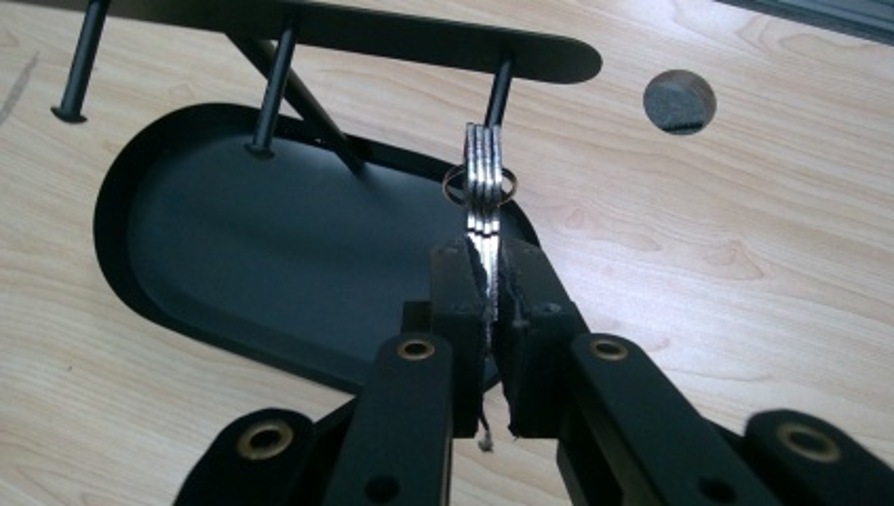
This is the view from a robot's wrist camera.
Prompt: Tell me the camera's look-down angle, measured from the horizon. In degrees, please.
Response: 80 deg

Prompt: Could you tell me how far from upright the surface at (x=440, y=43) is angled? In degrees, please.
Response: 1 deg

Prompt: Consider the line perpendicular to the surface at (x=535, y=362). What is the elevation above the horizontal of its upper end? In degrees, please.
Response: 66 deg

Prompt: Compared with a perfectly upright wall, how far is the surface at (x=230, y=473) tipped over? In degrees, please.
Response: 30 deg

